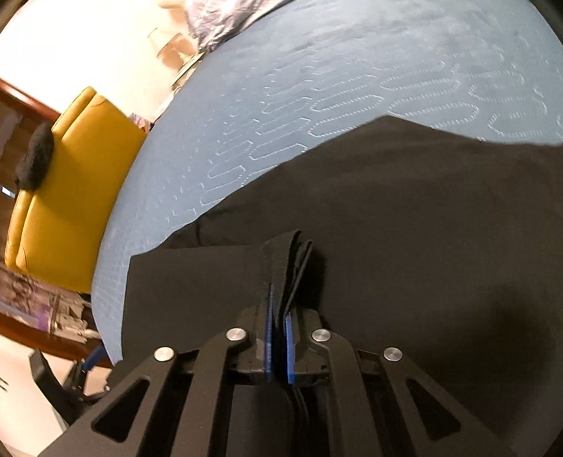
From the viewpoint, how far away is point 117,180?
764 millimetres

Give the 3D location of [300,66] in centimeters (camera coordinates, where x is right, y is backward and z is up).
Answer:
(2.3, -22.1, 19.2)

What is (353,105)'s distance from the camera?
144mm

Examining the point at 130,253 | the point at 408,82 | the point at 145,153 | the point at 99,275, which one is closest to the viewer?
the point at 408,82

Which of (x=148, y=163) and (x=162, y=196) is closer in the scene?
(x=162, y=196)

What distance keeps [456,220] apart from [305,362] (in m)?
0.096

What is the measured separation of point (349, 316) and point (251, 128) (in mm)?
196

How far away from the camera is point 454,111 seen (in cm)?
9.4

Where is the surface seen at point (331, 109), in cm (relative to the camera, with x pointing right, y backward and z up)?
(3.9, -15.6, 9.2)

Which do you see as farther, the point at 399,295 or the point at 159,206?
the point at 159,206

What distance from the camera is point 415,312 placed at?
0.291 ft

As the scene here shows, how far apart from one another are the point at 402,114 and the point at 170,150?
1.390 feet

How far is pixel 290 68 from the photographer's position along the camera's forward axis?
0.234 meters

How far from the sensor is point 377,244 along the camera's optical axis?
112 mm

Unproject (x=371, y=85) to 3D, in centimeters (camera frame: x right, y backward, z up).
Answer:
(7.0, -14.2, 11.1)

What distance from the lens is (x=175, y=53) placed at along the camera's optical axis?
135.7 centimetres

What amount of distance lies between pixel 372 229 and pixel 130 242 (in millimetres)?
399

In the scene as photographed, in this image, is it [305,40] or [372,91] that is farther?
[305,40]

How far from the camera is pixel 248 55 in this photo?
15.77 inches

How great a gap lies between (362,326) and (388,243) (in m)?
0.044

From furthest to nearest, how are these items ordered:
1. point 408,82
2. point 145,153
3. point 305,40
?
point 145,153 → point 305,40 → point 408,82

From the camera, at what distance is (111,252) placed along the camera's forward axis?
0.460 metres

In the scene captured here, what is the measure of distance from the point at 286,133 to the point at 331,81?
6.9 cm
